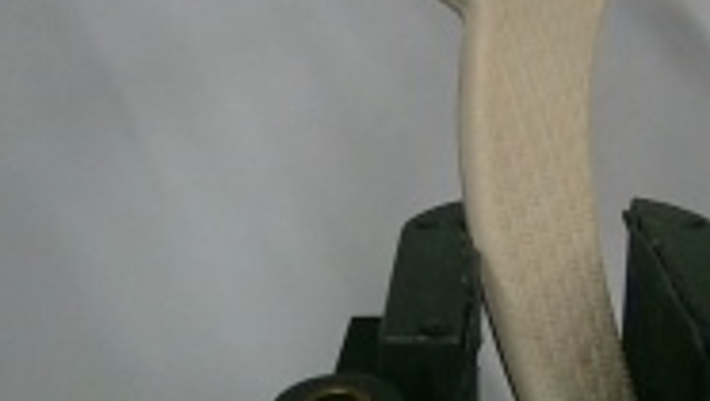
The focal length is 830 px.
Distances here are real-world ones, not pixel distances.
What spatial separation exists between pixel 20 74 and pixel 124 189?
37 mm

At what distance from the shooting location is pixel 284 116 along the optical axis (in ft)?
0.570

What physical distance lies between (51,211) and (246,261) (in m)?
0.037

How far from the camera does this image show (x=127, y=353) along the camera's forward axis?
146mm

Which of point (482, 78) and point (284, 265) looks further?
point (284, 265)

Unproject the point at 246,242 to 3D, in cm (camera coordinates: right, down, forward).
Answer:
(-1.9, 0.8, 15.7)

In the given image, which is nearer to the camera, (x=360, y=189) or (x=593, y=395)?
(x=593, y=395)

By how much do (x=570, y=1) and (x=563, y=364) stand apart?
0.040m

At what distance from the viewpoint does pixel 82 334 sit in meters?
0.148

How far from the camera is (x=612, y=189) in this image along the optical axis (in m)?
0.162

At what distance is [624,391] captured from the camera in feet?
0.264

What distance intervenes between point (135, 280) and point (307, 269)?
3.0 centimetres

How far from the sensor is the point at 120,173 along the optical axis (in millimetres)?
167

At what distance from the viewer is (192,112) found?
0.175 meters

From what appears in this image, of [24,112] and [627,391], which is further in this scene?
[24,112]

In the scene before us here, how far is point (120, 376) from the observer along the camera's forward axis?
0.144m

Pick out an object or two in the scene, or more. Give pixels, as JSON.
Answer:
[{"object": "hanger", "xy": [536, 108]}]

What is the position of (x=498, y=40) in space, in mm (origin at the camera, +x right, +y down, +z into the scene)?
(15, -17, 85)
